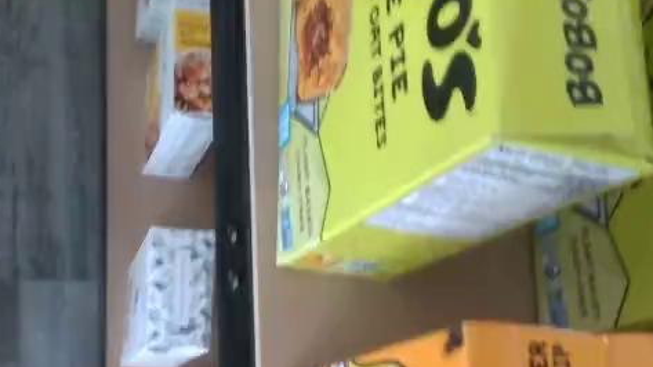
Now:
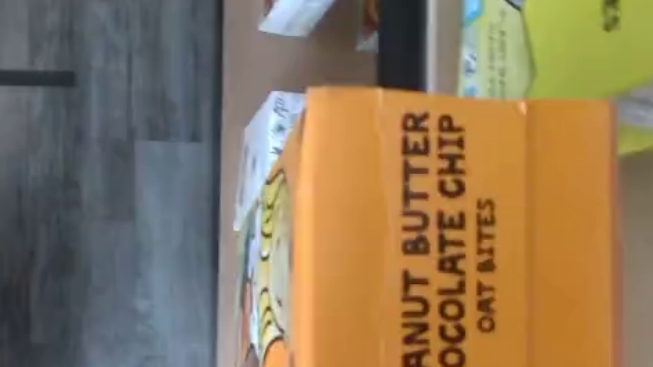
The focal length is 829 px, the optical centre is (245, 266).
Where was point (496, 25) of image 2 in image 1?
[301, 150]
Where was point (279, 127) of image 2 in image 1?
[157, 261]
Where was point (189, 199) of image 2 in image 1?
[75, 337]
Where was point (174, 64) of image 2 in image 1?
[59, 206]
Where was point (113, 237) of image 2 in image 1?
out of view
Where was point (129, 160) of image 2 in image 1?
[13, 300]
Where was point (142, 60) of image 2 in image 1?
[27, 202]
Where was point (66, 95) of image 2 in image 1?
out of view
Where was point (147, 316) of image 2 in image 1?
out of view
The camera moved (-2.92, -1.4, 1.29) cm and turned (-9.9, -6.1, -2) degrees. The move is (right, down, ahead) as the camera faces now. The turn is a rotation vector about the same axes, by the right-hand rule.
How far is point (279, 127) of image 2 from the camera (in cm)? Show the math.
Match in image 1: (157, 261)
Lens distortion: small
Corrected for the turn = (157, 261) rotated by (9.9, 6.1, 2) degrees = (248, 115)
Parallax in x = 248 - 279 = -31 px
Pixels from centre = 248 - 245 = 3 px
Depth = (focal length · move right - pixels from centre · move ahead) / parallax = (829 · (-2.92) - 3 · 1.29) / (-31) = (-2420.68 - 3.87) / (-31) = -2424.55 / (-31) = 78.2 cm
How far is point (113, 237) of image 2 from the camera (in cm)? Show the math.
Match in image 1: out of view, so can't triangulate
Estimated depth ≈ 101.9 cm
